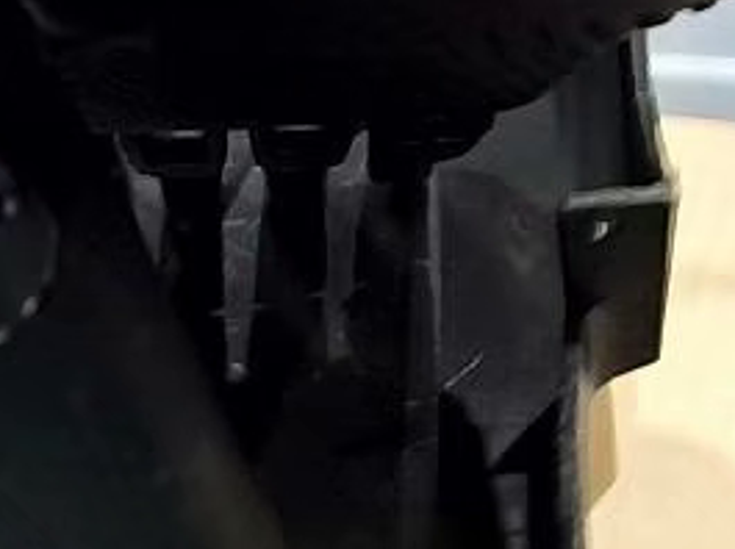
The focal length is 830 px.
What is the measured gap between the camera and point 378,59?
66 mm

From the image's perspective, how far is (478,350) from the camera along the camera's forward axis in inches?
4.22

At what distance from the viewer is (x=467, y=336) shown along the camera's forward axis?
10.8 centimetres

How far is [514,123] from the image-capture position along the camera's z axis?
12.0cm

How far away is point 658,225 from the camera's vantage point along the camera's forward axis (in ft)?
0.369

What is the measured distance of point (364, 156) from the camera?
11.9 centimetres

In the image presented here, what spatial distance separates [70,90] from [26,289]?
16 millimetres

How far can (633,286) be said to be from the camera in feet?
0.370

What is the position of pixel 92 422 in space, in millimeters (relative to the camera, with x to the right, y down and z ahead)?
(-18, 9, 52)

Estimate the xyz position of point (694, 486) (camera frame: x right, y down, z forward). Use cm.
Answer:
(6.3, 4.2, 17.1)

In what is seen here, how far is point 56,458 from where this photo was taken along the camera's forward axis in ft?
0.165

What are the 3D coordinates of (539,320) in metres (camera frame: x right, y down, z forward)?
(0.021, 0.006, 0.109)

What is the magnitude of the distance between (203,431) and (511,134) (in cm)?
7.3

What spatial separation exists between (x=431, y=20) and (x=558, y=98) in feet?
0.195

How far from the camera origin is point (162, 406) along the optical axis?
56mm

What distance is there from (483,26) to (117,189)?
0.028m

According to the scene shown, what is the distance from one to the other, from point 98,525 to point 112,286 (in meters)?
0.016
